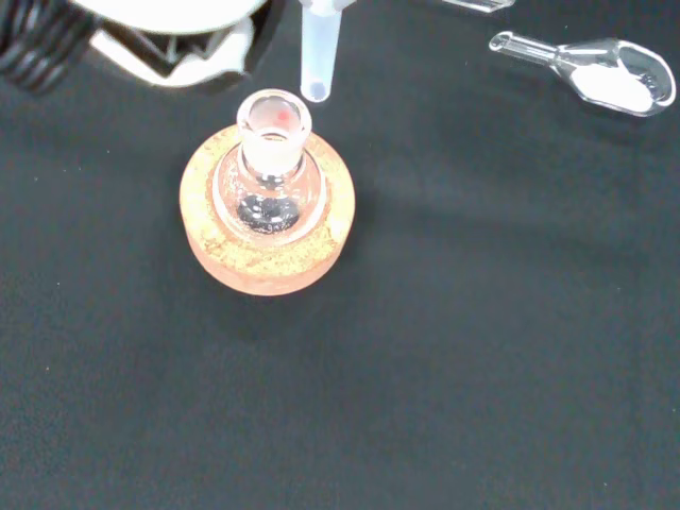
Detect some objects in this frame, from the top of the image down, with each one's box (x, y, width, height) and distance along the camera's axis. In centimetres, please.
1. glass weighing funnel: [490, 31, 186, 86]; 36.3 cm
2. white powder: [571, 65, 82, 48]; 36.6 cm
3. clear glass flask: [212, 89, 114, 156]; 26.4 cm

